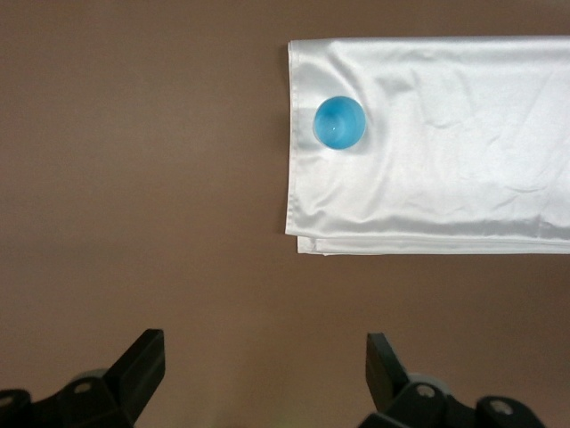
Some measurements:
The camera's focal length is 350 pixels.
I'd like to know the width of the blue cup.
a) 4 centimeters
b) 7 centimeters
b)
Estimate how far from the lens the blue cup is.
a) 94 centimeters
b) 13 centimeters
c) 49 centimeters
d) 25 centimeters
c)
